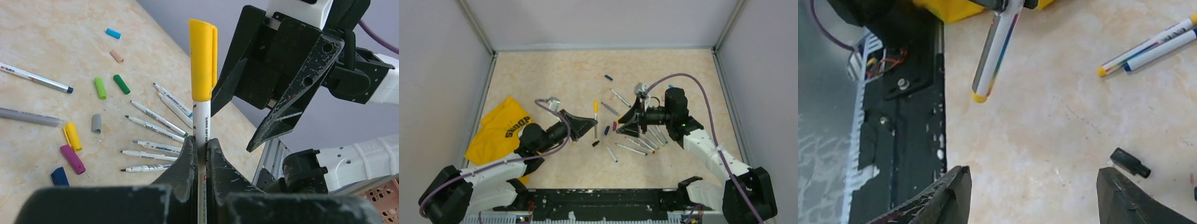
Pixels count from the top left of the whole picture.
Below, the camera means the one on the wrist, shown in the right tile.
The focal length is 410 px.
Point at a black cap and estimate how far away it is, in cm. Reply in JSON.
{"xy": [1129, 163], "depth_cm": 33.4}
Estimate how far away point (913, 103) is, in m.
0.483
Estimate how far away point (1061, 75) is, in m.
0.422
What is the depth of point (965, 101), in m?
0.457
